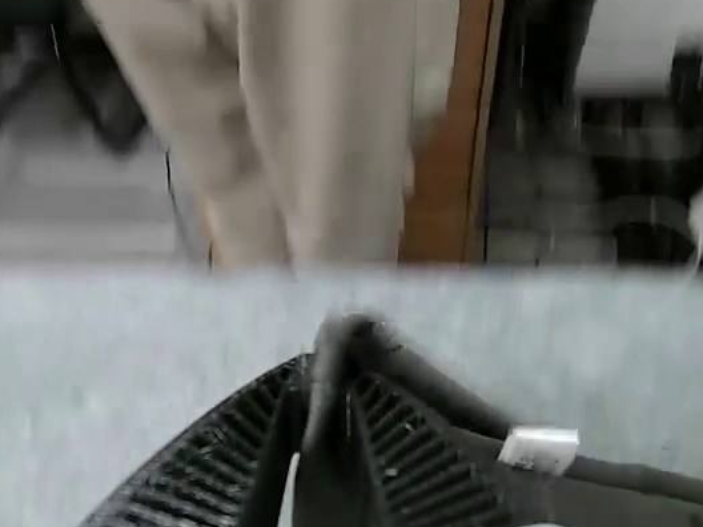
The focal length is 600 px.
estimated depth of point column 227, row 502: 0.087 metres
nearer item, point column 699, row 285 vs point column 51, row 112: point column 699, row 285
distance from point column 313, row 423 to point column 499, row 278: 0.204 metres
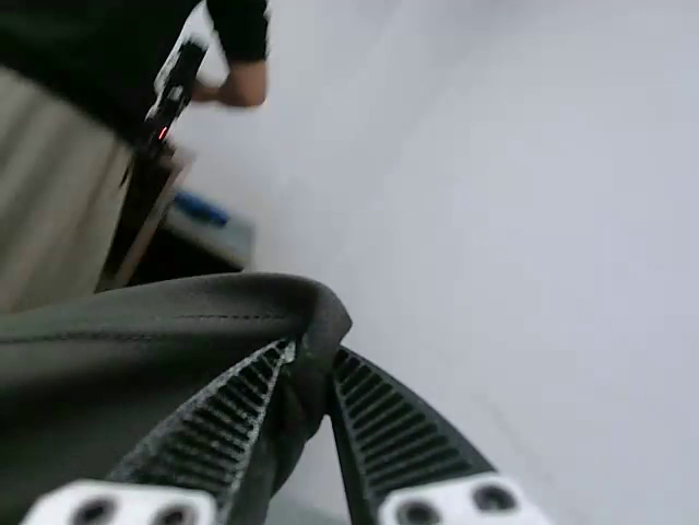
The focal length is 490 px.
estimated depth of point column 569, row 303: 0.690 metres
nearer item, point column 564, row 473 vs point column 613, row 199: point column 564, row 473
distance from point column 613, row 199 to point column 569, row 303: 0.167 metres
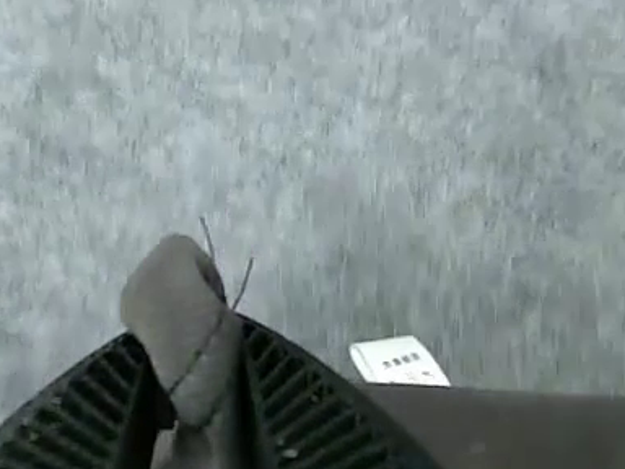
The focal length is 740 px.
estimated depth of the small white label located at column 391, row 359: 0.198 metres
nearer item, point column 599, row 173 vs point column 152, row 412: point column 152, row 412
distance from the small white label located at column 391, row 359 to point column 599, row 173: 0.080 metres
